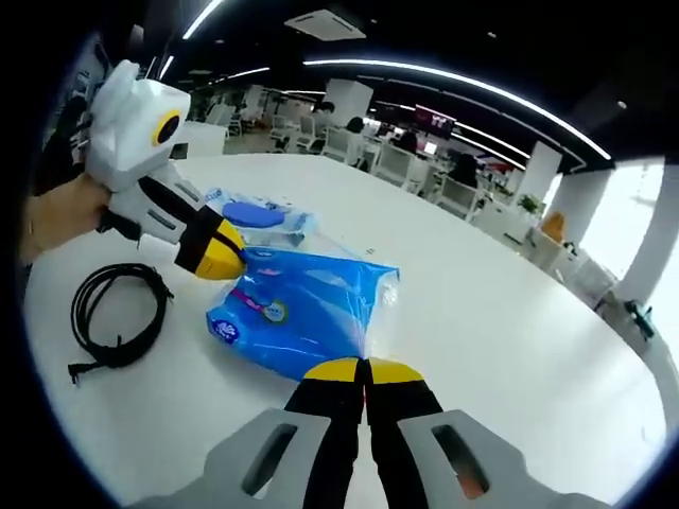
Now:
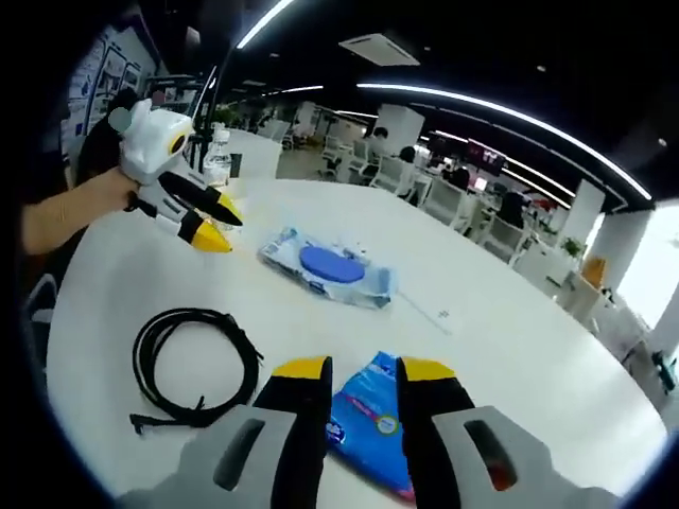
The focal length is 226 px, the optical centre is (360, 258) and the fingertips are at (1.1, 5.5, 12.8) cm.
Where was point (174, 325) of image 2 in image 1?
[109, 280]
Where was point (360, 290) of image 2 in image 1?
[275, 231]
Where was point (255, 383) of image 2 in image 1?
[162, 318]
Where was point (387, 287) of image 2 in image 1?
[301, 225]
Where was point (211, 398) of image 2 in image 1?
[127, 336]
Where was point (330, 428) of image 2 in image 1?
[225, 329]
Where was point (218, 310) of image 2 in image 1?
[145, 263]
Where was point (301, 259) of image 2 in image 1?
[224, 213]
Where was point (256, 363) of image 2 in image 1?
[165, 301]
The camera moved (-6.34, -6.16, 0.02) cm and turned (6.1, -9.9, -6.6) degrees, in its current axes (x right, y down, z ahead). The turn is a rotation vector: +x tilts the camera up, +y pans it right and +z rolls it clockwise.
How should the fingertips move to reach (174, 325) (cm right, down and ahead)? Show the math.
Same point in image 1: (109, 280)
Lens distortion: too large to triangulate
Depth by eye ≈ 17.1 cm
Right of the camera ≈ -19.9 cm
Down from the camera ≈ 7.1 cm
From the fingertips = (right, down, depth) − fingertips = (-19.9, 7.1, 17.1) − (1.1, 5.5, 12.8) = (-21.0, 1.6, 4.3) cm
Would closing now pinch that exact spot? no
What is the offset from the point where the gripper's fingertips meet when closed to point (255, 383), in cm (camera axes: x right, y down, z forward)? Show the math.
Same point in image 1: (162, 318)
Lens distortion: too large to triangulate
Depth by eye ≈ 16.1 cm
Right of the camera ≈ -9.4 cm
Down from the camera ≈ 11.1 cm
From the fingertips = (right, down, depth) − fingertips = (-9.4, 11.1, 16.1) − (1.1, 5.5, 12.8) = (-10.5, 5.6, 3.3) cm
Would closing now pinch that exact spot? no
